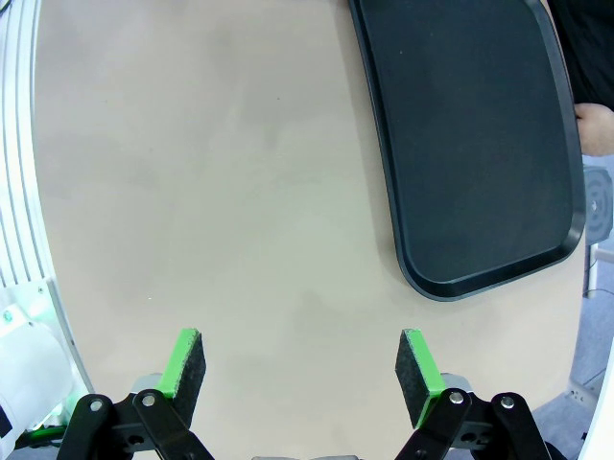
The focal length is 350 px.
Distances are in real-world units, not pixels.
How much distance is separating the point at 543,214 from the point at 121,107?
1.445 feet

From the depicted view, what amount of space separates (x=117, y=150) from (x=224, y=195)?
10.5 centimetres

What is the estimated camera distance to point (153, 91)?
259mm

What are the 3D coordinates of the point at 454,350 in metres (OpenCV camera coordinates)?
(0.156, 0.121, 0.335)

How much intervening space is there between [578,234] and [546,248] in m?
0.06

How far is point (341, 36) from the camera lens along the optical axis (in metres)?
0.27

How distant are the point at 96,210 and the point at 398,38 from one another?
1.032 feet

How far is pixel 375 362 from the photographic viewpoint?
32.3cm

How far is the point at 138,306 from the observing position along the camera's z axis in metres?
0.28

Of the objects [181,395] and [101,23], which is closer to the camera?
[181,395]

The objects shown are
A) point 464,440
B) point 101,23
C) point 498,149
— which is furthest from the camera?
point 498,149

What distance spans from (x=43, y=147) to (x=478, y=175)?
0.42 metres

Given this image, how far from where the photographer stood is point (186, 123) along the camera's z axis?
0.27 m

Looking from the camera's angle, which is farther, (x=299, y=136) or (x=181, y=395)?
(x=299, y=136)

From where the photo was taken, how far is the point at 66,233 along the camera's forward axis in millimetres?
264

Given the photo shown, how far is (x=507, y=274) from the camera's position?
0.32 meters

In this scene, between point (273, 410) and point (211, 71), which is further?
point (273, 410)

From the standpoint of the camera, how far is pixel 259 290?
296mm

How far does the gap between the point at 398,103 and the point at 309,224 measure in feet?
0.44

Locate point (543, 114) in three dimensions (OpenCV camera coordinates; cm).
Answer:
(26.5, -13.9, 31.0)

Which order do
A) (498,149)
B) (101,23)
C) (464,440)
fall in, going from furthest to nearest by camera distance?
(498,149) > (101,23) > (464,440)

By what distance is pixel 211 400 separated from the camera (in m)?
0.30

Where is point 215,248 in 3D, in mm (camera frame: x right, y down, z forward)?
(-78, 9, 286)
